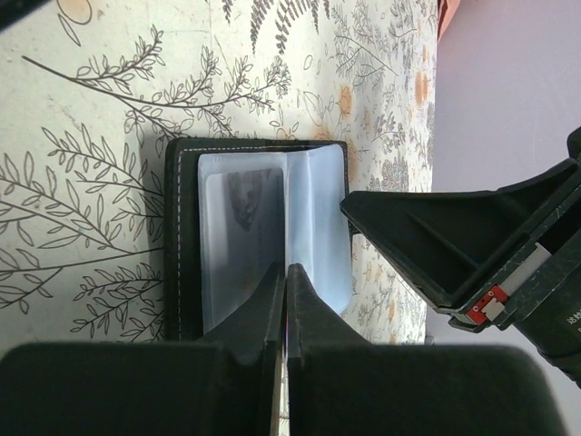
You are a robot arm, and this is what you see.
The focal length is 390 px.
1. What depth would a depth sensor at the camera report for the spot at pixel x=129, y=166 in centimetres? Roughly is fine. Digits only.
11
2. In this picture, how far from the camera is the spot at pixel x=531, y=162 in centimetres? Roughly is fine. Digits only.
54
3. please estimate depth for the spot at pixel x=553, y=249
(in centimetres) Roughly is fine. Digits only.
19
